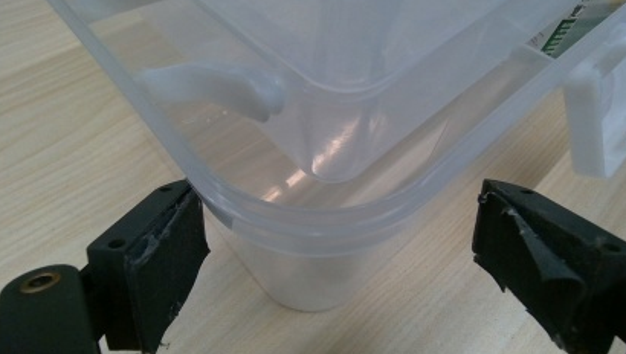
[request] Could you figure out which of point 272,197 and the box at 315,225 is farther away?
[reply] point 272,197
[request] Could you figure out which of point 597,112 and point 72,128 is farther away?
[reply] point 72,128
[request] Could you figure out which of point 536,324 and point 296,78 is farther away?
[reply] point 296,78
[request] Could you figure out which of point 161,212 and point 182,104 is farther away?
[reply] point 182,104
